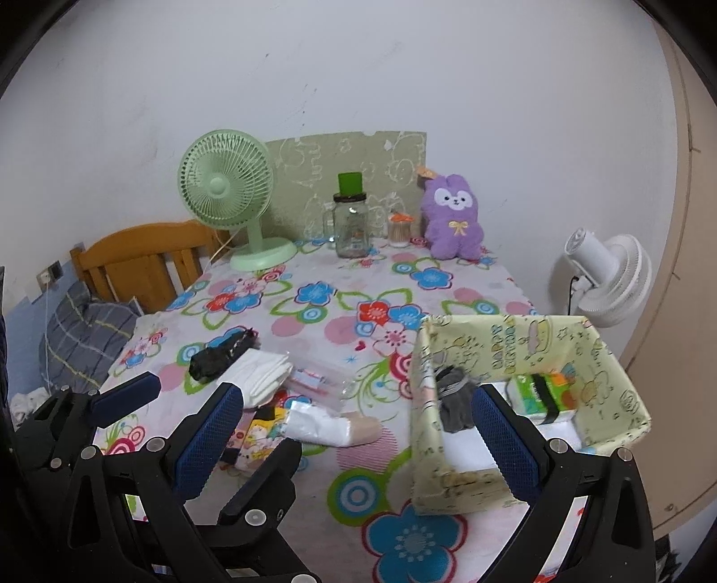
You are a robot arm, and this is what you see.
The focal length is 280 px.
<question>From the camera, how far is the flowered table at (x=350, y=314)?</question>
<answer>42.3 cm</answer>
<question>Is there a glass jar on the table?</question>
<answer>Yes, there is a glass jar near the back of the table.</answer>
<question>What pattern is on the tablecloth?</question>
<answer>The tablecloth has a colourful pattern of flowers and circles.</answer>
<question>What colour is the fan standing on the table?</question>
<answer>The fan on the table is light green.</answer>
<question>Distance of the grey sock at (x=455, y=399) from the lens?</question>
<answer>22.7 cm</answer>
